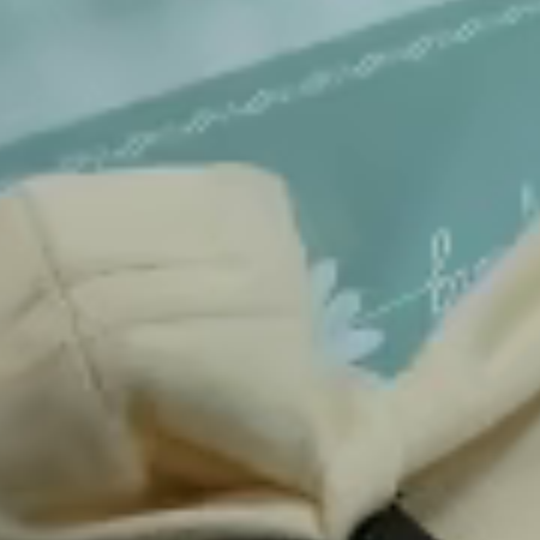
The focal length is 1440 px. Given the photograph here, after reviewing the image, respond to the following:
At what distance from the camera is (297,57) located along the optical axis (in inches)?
26.94

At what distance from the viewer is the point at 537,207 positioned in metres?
0.724

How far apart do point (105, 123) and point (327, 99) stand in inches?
4.51

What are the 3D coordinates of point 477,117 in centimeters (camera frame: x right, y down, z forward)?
(10.4, -7.7, 72.3)

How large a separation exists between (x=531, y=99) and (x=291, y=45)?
13.9 centimetres

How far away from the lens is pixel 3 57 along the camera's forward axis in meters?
0.616

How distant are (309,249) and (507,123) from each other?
0.143 metres

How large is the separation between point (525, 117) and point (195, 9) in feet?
0.605

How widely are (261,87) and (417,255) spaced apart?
0.353ft

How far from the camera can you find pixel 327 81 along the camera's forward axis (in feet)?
2.258

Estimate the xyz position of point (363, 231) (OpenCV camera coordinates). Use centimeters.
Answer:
(4.3, -1.8, 67.2)

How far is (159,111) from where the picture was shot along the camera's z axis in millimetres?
642

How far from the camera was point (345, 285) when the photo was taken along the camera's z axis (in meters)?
0.659

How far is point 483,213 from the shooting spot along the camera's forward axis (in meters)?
0.708

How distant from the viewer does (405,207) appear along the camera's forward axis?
687 mm

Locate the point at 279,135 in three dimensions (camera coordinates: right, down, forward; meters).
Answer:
(0.004, -0.062, 0.667)

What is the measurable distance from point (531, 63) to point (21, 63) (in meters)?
0.275

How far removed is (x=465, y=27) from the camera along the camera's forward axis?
737 mm
